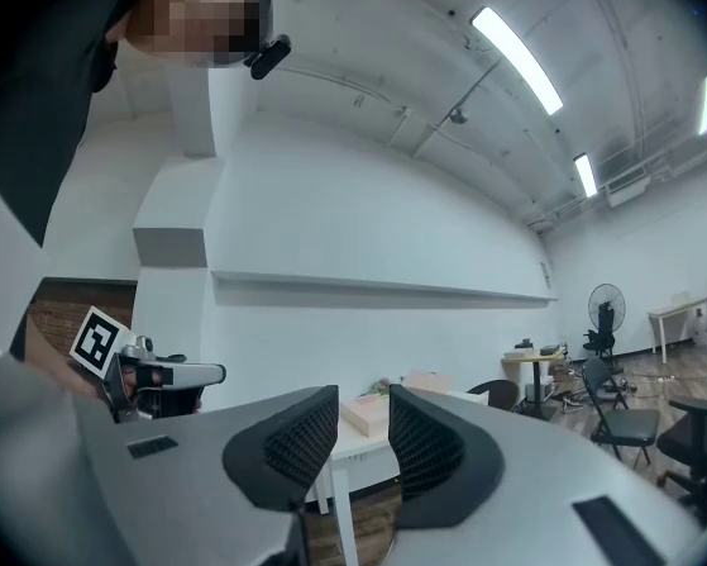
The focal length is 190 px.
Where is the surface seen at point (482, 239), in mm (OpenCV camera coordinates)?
(1539, -529, 2003)

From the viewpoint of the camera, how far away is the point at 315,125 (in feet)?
5.04

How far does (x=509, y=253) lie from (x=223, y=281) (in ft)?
10.61

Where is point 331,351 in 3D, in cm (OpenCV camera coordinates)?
(-13.6, 42.6, 115.1)

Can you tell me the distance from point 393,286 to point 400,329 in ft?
1.07

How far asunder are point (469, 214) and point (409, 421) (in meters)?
2.60

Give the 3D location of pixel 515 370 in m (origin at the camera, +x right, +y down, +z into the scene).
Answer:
(2.036, 1.092, 1.824)

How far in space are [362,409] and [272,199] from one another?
1.31m

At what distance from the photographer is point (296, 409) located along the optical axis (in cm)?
7.6

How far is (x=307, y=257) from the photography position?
1117 mm

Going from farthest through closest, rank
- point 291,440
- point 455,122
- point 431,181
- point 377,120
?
point 431,181, point 377,120, point 455,122, point 291,440

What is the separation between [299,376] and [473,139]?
3.11m

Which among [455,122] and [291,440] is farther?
[455,122]

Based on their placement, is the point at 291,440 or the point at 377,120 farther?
the point at 377,120

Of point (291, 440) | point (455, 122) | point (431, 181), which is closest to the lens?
point (291, 440)

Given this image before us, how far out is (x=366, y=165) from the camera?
159.3cm

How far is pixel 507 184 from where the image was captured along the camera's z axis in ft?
7.44

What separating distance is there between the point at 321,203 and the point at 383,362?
118.6 centimetres

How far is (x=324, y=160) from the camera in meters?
1.42

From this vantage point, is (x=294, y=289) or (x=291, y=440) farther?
(x=294, y=289)

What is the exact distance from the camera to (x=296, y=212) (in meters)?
1.18

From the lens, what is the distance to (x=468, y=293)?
172.6 cm

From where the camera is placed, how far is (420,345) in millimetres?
1405
